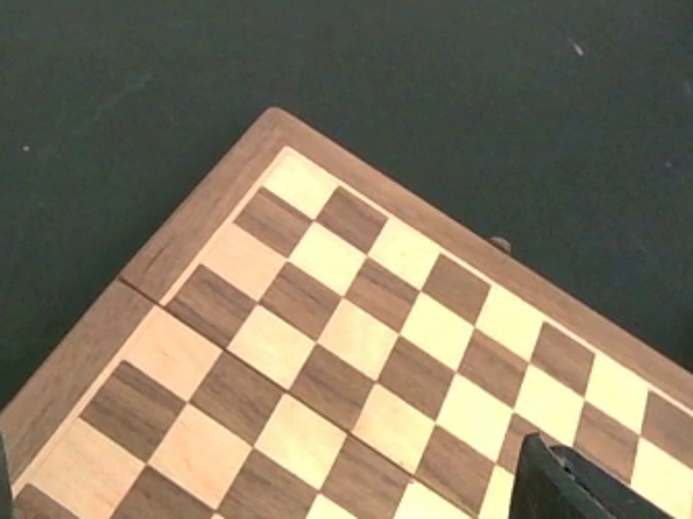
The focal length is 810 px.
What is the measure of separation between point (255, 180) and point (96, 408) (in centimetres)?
14.1

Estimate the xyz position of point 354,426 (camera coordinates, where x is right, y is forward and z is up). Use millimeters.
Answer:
(3, 340, -68)

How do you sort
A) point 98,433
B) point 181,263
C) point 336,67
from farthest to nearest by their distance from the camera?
point 336,67, point 181,263, point 98,433

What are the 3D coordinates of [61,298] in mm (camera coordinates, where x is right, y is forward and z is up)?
(-124, 344, -17)

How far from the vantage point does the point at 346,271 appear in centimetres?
38.4

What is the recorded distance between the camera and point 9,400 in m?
0.312

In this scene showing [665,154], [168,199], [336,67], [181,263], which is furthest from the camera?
[665,154]

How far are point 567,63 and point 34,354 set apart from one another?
0.444 metres

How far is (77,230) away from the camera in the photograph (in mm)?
366

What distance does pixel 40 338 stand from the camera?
1.085 feet

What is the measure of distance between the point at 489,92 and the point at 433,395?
258mm

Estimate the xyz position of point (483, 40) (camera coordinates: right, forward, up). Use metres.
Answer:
(0.096, 0.583, 0.157)

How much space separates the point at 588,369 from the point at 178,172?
0.224 meters

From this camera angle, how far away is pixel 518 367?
39.4 centimetres

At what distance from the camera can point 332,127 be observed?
1.543 ft

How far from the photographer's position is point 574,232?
502 millimetres

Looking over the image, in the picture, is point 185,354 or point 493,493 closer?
point 185,354

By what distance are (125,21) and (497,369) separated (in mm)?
279

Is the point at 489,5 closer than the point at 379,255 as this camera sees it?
No

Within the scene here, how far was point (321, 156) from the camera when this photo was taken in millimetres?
419

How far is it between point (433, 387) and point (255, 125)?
15.8 cm

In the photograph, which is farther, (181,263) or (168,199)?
(168,199)

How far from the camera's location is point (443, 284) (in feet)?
1.328
